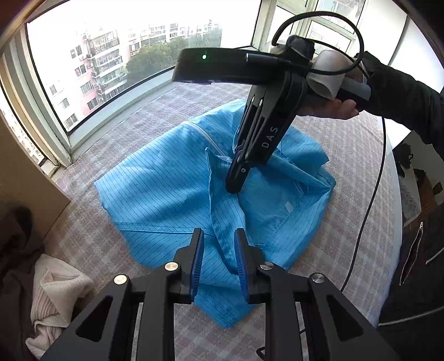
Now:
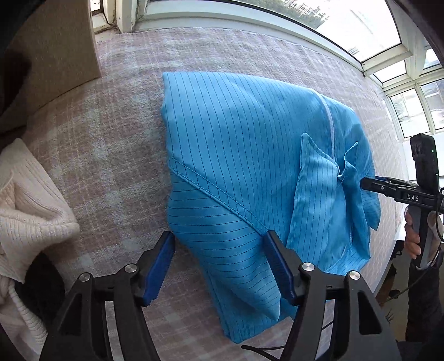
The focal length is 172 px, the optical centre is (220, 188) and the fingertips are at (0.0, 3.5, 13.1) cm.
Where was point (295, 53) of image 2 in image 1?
[176, 97]
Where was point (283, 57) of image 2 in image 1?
[167, 109]
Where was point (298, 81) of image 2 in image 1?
[183, 119]
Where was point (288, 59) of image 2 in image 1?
[171, 108]
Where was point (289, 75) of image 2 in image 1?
[175, 120]
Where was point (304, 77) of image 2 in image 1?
[189, 110]
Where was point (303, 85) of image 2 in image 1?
[188, 118]
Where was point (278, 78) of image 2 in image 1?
[165, 130]
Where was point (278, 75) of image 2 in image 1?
[166, 128]
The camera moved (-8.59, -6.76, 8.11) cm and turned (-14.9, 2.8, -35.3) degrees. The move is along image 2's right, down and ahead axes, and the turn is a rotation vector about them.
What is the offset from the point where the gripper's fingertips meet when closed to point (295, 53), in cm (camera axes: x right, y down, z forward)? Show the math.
Match in image 1: (176, 97)
Lens distortion: too large to triangulate
Depth by eye ≈ 15.2 cm
Right of the camera ≈ 9.6 cm
Down from the camera ≈ -17.3 cm
Offset = (right, down, depth) - fingertips = (9.6, -17.3, 15.2) - (0.0, 3.5, 13.1) = (9.6, -20.8, 2.1) cm
Between the fingers? no
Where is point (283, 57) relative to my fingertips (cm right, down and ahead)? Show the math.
Match in image 1: (167, 109)
Lens distortion: too large to triangulate
Depth by eye ≈ 14.5 cm
Right of the camera ≈ 7.4 cm
Down from the camera ≈ -15.3 cm
Offset = (right, down, depth) - fingertips = (7.4, -15.3, 14.5) - (0.0, 3.5, 13.1) = (7.4, -18.8, 1.4) cm
Between the fingers? no
